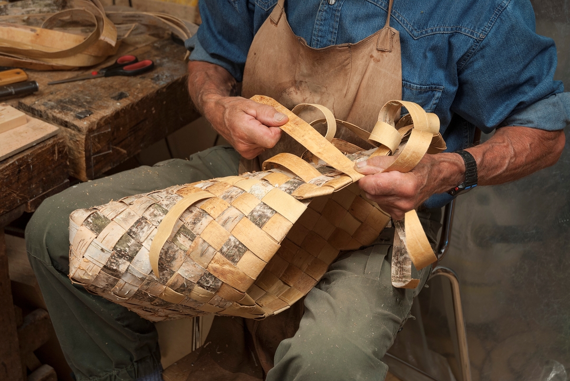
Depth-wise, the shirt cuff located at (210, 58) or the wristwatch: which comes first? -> The wristwatch.
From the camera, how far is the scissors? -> Approximately 1.216 m.
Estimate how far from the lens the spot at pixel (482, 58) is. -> Approximately 0.938 m.
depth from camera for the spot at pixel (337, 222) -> Approximately 0.975 m.
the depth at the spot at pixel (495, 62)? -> Approximately 0.936 m.
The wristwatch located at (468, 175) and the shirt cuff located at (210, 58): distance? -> Approximately 0.467 m.
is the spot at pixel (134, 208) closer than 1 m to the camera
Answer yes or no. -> Yes.
